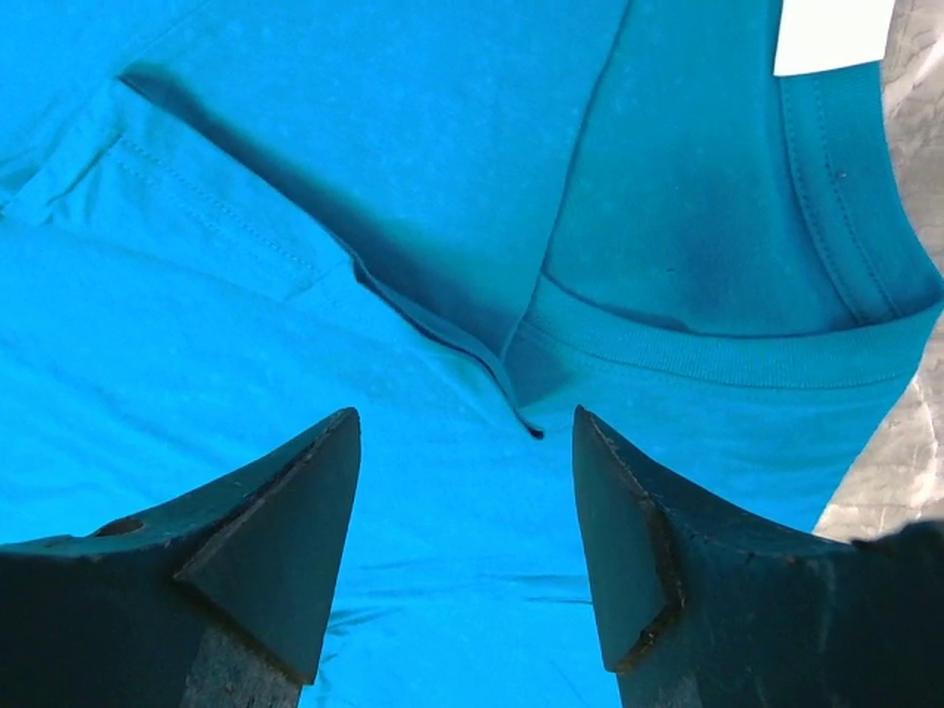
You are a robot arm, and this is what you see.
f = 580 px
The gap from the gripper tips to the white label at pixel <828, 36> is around 13 centimeters.
